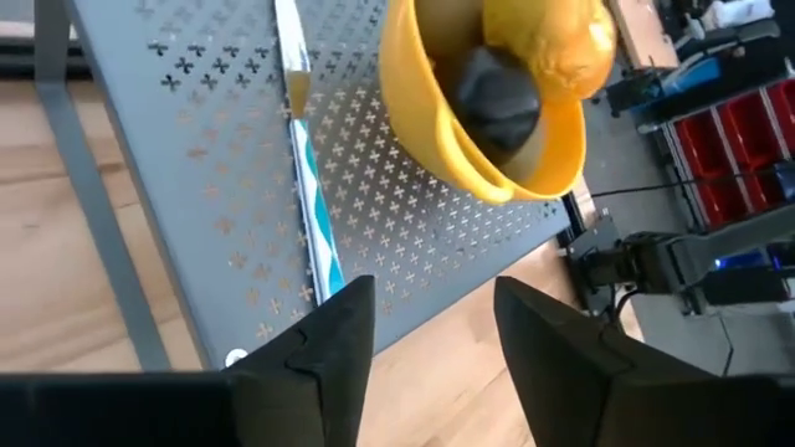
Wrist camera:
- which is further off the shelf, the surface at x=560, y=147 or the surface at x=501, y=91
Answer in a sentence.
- It's the surface at x=501, y=91.
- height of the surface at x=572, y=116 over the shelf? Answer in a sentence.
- It's 68 mm up.
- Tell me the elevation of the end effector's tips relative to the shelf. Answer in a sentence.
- I'd estimate 91 mm.
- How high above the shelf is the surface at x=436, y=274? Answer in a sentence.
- Its height is 0 mm.
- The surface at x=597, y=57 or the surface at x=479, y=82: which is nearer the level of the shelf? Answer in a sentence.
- It's the surface at x=479, y=82.
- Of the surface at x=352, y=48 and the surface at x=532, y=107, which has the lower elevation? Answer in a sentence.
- The surface at x=352, y=48 is lower.
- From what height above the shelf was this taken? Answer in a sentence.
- The camera is at 169 mm.
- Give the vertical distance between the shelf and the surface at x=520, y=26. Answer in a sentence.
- It's 94 mm up.
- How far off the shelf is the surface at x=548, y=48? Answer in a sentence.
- Its height is 97 mm.
